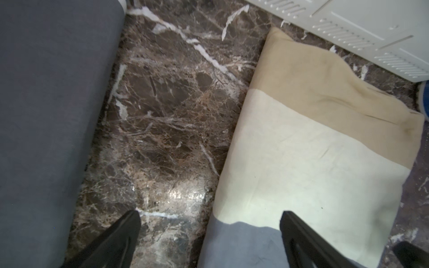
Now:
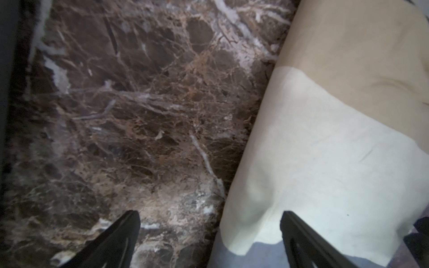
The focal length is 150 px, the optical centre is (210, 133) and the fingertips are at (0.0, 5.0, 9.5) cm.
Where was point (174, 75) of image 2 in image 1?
[188, 106]
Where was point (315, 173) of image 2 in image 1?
[285, 165]
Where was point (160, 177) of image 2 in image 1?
[179, 176]
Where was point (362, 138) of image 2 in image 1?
[318, 139]
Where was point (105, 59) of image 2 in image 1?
[148, 99]
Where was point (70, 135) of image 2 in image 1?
[124, 145]
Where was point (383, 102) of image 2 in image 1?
[331, 114]
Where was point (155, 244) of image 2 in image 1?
[174, 233]
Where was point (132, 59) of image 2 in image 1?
[163, 98]
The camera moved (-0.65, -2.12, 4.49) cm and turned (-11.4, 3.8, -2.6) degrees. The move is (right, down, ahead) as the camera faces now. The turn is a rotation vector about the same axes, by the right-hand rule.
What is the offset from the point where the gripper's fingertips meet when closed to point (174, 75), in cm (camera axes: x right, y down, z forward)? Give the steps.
In image 1: (188, 106)
Lens distortion: small
With the camera's turn undone = (188, 106) rotated by (11.4, -3.8, 2.6) degrees = (178, 72)
Parallax in x = 178 - 174 = 4 px, too small to triangulate
Estimated depth ~ 9.2 cm
Right of the camera ~ -2.2 cm
Down from the camera ~ -3.3 cm
From the fingertips = (right, down, depth) - fingertips = (-2.2, -3.3, 9.2) - (0.0, 5.0, 9.5) = (-2.2, -8.3, -0.3) cm
Would the fingertips close on that exact spot? no
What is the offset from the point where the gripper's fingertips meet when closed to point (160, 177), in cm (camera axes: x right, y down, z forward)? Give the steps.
In image 1: (179, 176)
Lens distortion: small
With the camera's turn undone = (179, 176) rotated by (11.4, -3.8, 2.6) degrees = (169, 144)
Parallax in y = 144 - 177 = -33 px
Pixels from centre = 144 - 133 = 11 px
Depth = (focal length * move down - pixels from centre * move ahead) / parallax = (150 * (-2.12) - 11 * 4.49) / (-33) = (-318 - 49.39) / (-33) = -367.39 / (-33) = 11.1 cm
Right of the camera ~ -3.7 cm
Down from the camera ~ 3.1 cm
From the fingertips = (right, down, depth) - fingertips = (-3.7, 3.1, 11.1) - (0.0, 5.0, 9.5) = (-3.7, -1.9, 1.6) cm
Would the fingertips close on that exact spot? no
